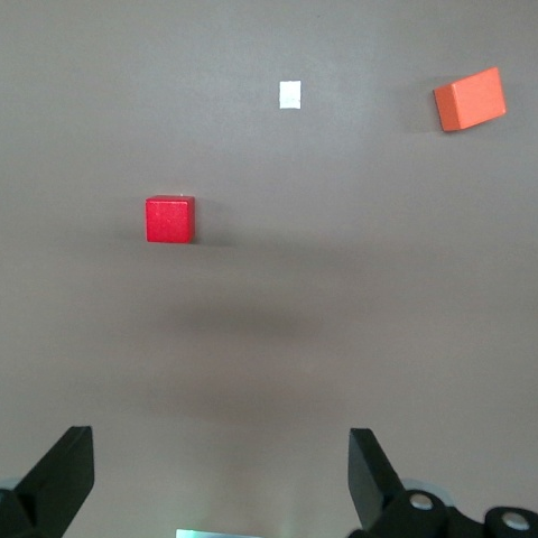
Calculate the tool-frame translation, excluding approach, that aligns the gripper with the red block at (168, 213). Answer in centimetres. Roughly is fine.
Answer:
8 centimetres to the left, then 10 centimetres up
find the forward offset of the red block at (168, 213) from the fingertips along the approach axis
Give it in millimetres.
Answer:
337 millimetres
